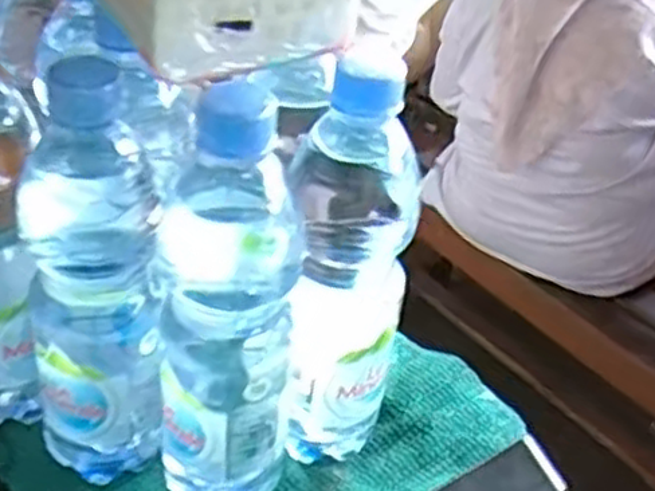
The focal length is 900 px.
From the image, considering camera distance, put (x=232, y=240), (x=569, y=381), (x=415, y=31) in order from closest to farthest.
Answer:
(x=232, y=240)
(x=569, y=381)
(x=415, y=31)

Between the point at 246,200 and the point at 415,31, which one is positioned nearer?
the point at 246,200

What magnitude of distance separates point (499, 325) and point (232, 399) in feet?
6.082

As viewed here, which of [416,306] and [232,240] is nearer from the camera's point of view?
[232,240]

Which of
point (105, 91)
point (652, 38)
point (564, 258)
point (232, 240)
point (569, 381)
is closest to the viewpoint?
point (105, 91)

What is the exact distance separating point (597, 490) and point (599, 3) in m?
1.089

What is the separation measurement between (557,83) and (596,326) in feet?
1.676

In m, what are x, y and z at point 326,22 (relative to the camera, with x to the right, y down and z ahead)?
(0.000, -0.098, 0.394)

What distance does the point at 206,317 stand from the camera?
0.410m

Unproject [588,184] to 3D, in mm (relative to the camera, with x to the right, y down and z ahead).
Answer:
(464, -109, 1625)

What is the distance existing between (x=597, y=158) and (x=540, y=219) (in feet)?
0.489

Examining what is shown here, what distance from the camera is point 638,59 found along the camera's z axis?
1.501 m

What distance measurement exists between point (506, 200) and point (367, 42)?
713mm

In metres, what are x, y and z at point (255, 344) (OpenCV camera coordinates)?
(-0.033, 0.046, 0.414)

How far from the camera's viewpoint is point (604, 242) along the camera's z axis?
1.677m

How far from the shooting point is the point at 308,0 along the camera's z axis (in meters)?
0.380

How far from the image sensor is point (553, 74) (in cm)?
154.6

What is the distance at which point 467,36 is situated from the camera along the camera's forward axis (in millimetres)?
1687

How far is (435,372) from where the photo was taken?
577mm

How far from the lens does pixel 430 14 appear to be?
2.223m

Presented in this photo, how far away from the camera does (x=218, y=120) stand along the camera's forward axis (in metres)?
0.360

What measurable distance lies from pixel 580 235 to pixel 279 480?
1276 millimetres

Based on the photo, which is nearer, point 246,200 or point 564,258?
point 246,200
